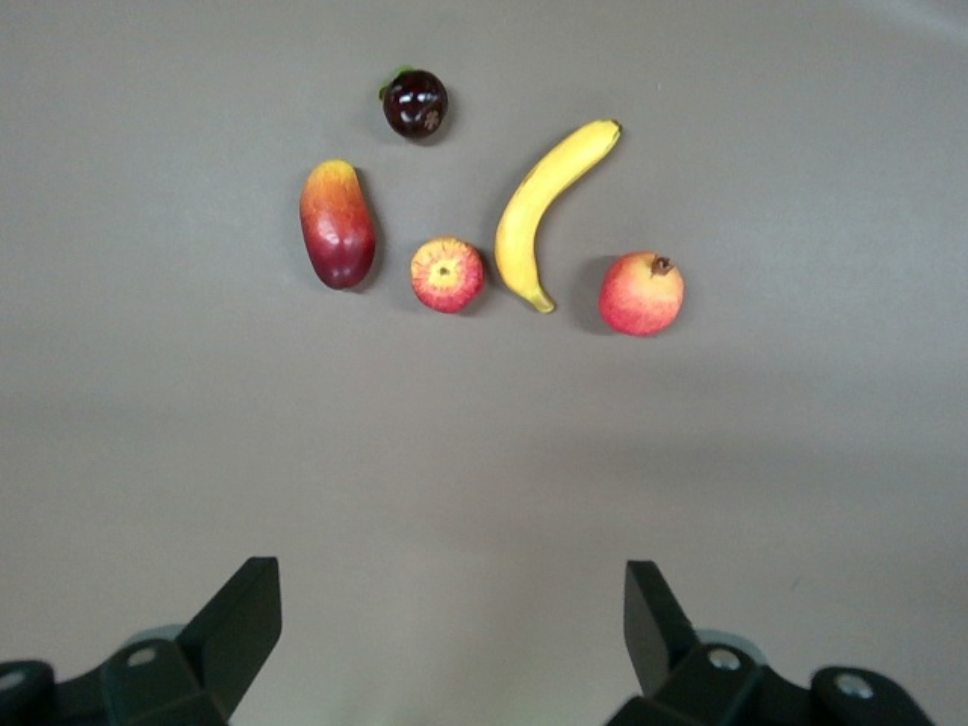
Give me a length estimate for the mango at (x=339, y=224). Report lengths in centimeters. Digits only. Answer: 11.7
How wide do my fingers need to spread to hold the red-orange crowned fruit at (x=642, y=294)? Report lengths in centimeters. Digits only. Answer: 7.2
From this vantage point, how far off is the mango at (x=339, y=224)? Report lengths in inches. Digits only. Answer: 21.3
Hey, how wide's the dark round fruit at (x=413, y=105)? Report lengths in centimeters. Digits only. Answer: 5.8
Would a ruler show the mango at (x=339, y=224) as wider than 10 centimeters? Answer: no
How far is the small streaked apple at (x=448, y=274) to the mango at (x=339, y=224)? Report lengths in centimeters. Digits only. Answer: 11.1
